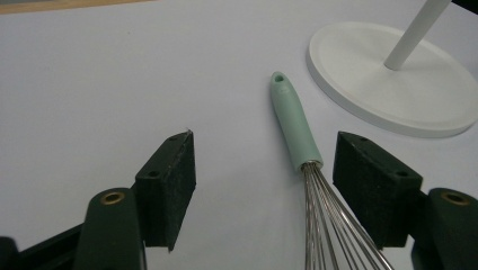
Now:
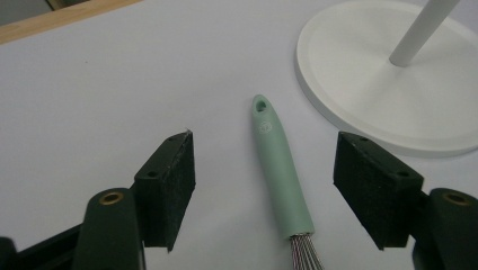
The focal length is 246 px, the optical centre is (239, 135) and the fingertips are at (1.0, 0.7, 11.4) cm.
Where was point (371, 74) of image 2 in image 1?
[369, 72]
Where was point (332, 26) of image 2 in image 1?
[338, 36]
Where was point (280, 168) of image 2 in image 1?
[295, 118]
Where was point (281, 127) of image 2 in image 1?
[296, 93]
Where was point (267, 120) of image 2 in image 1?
[285, 86]
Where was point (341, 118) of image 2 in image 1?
[346, 98]
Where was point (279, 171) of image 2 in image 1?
[294, 120]
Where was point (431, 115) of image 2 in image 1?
[418, 105]
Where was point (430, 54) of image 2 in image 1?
[416, 65]
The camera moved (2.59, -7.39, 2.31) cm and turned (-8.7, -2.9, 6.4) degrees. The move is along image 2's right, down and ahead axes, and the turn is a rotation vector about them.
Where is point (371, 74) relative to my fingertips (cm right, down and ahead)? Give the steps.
Same point in image 1: (369, 72)
Lens distortion: small
Corrected for the turn = (369, 72) rotated by (8.7, 2.9, -6.4) degrees = (383, 11)
Shift in y = 11 − 74 = -63 px
Pixels from centre = 11 − 135 = -124 px
Depth = (focal length × move down − pixels from centre × move ahead) / shift = (246 × (-7.39) − (-124) × 2.31) / (-63) = (-1817.94 − (-286.44)) / (-63) = -1531.5 / (-63) = 24.3 cm
Right of the camera ≈ 13.2 cm
Down from the camera ≈ -6.0 cm
Offset = (right, down, depth) − fingertips = (13.2, -6.0, 24.3) − (1.0, 0.7, 11.4) = (12.2, -6.7, 12.9) cm
Would the fingertips close on that exact spot? no
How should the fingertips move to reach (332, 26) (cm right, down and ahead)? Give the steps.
Same point in image 1: (338, 36)
Lens distortion: small
Corrected for the turn = (338, 36) rotated by (8.7, 2.9, -6.4) degrees = (347, -26)
Shift in y = -26 − 26 = -52 px
Pixels from centre = -26 − 135 = -161 px
Depth = (focal length × move down − pixels from centre × move ahead) / shift = (246 × (-7.39) − (-161) × 2.31) / (-52) = (-1817.94 − (-371.91)) / (-52) = -1446.03 / (-52) = 27.8 cm
Right of the camera = (x − centre x) × depth / focal length = (332 − 239) × 27.8 / 246 = 10.5 cm
Down from the camera = (y − centre y) × depth / focal length = (26 − 135) × 27.8 / 246 = -12.3 cm
Offset = (right, down, depth) − fingertips = (10.5, -12.3, 27.8) − (1.0, 0.7, 11.4) = (9.5, -13.0, 16.4) cm
Would the fingertips close on that exact spot? no
